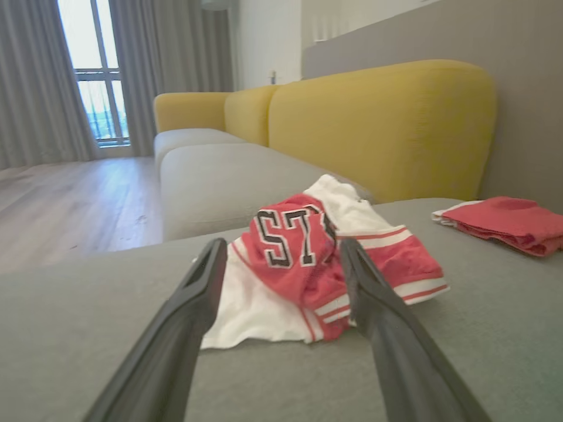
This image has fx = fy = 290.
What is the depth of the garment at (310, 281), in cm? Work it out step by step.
Physical size ≈ 13.4 cm
Opposite edges: (278, 204), (334, 338)
Size in the image = √((334 - 278)² + (338 - 204)²) = 145 px
Depth = focal length × physical size / size in the image = 290 × 13.4 / 145 = 26.8 cm
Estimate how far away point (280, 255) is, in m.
0.26
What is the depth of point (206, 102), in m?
2.62
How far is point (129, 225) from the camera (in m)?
1.48
